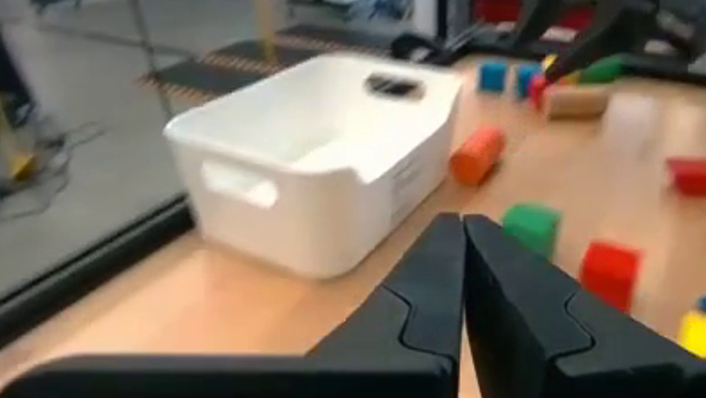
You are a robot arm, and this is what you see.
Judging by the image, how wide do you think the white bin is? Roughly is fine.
20 cm
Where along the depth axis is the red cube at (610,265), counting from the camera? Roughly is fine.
32 cm
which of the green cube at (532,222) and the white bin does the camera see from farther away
the white bin
